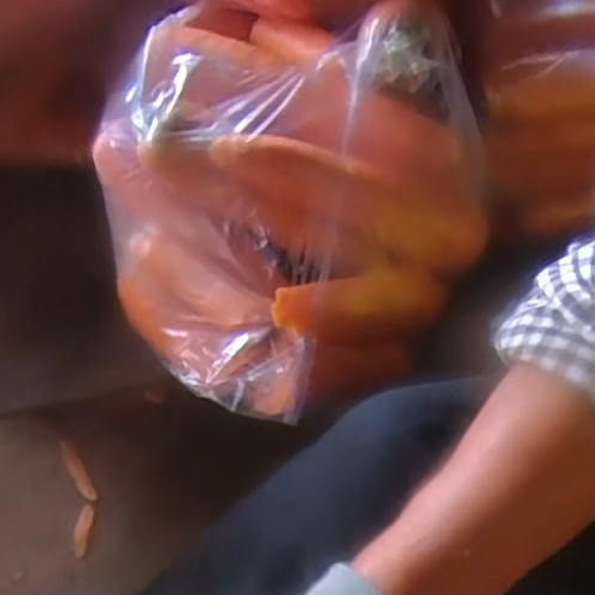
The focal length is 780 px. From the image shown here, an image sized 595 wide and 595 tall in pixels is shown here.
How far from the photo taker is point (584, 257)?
0.353 m

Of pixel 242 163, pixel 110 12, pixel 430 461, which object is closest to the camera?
pixel 430 461

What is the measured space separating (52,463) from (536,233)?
537 millimetres

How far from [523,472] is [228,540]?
254 millimetres

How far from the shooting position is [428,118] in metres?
0.504

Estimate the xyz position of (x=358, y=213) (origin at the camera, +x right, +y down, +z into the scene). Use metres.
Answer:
(0.041, -0.056, 0.523)

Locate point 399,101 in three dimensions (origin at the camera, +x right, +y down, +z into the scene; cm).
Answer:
(6.7, -12.8, 51.0)

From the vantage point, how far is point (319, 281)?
0.538m

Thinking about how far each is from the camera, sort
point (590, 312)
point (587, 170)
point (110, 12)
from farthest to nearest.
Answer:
point (110, 12) > point (587, 170) > point (590, 312)

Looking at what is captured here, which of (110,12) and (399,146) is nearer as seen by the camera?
(399,146)

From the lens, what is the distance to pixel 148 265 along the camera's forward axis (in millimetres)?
552

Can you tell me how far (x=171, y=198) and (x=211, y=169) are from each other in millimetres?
35

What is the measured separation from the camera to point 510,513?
328 mm

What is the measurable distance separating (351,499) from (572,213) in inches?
14.69

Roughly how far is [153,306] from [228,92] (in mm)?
159

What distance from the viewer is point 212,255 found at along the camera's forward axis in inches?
20.82

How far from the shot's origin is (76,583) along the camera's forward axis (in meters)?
0.762

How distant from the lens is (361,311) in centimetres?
55.1

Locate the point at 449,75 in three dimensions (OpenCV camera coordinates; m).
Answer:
(0.099, -0.144, 0.505)

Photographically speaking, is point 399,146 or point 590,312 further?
point 399,146

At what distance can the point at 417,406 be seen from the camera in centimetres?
42.3

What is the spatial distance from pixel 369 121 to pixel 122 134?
0.561 ft
